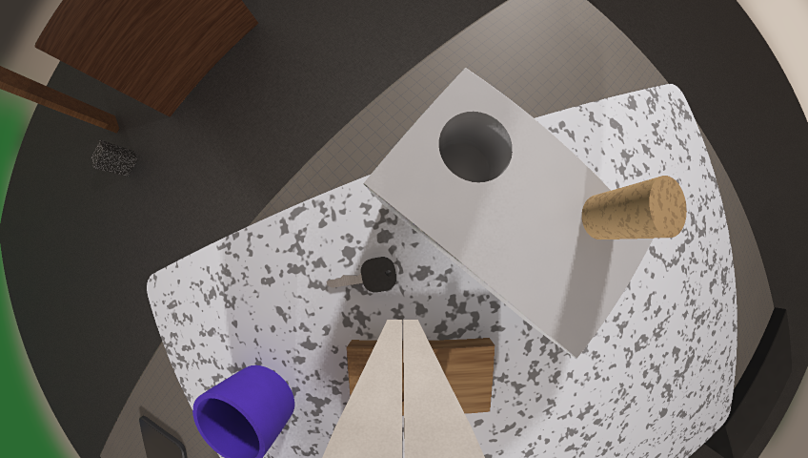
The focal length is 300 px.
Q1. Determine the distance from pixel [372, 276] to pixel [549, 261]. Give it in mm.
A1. 115

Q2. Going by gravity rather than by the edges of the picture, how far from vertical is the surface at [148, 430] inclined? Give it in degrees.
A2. 89

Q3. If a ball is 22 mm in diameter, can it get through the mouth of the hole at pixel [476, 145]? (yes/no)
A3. yes

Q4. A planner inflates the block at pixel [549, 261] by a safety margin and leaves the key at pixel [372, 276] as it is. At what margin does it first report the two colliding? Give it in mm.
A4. 26

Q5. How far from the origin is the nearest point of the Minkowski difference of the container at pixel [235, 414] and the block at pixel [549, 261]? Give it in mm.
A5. 152

